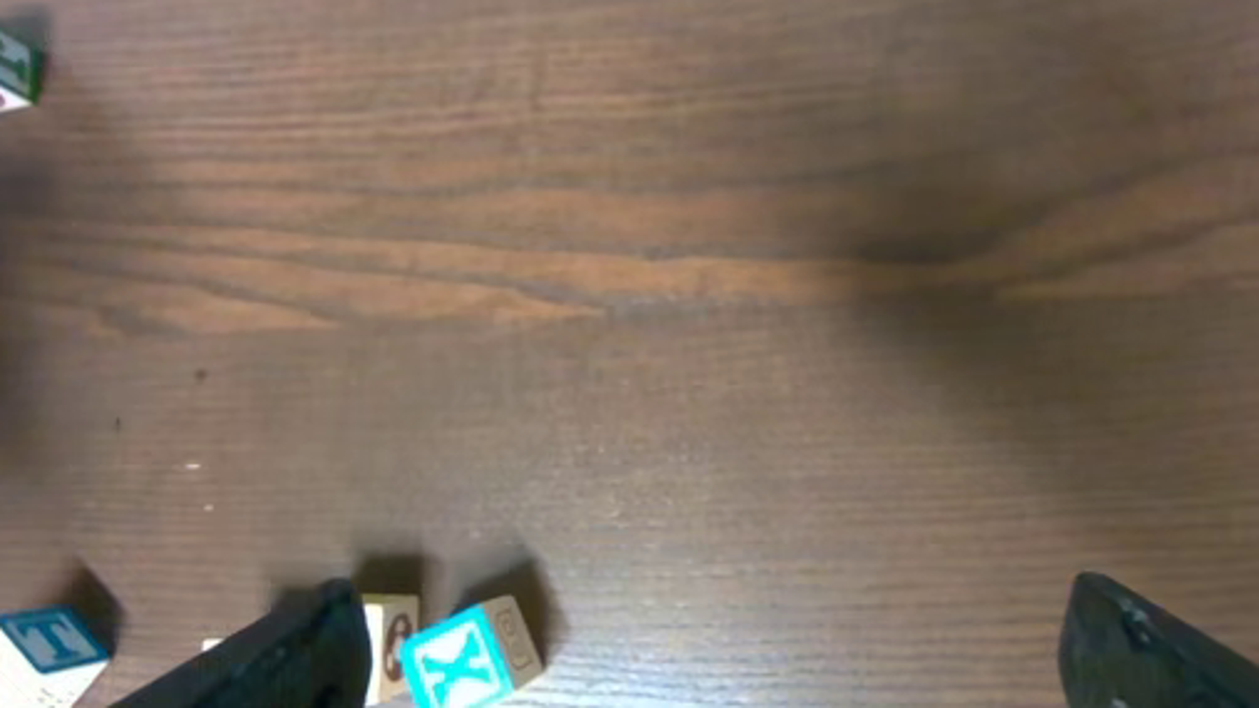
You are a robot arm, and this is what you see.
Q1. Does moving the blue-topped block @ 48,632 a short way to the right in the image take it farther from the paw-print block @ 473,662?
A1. no

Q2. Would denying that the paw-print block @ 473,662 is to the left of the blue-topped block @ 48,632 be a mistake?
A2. no

